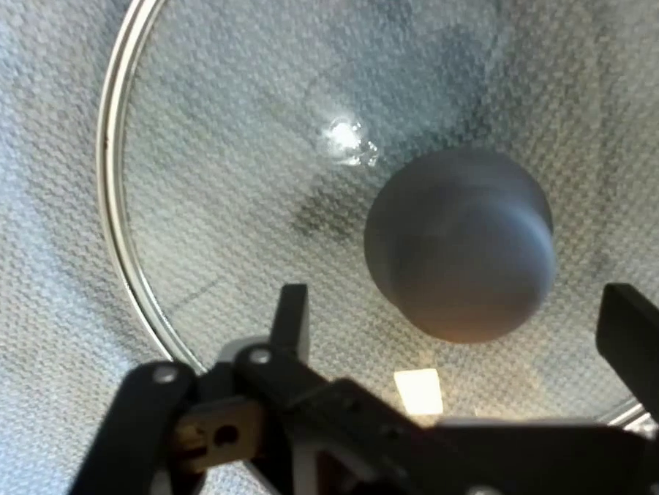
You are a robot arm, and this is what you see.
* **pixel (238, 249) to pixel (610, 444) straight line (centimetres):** 15.9
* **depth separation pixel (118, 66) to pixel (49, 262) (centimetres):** 3.2
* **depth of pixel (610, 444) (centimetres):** 8.9
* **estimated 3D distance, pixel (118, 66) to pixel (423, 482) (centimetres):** 17.7
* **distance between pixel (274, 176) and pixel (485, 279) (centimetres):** 9.5
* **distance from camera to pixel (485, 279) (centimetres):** 14.7
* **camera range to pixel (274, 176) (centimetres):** 20.7
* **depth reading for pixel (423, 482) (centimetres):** 7.1
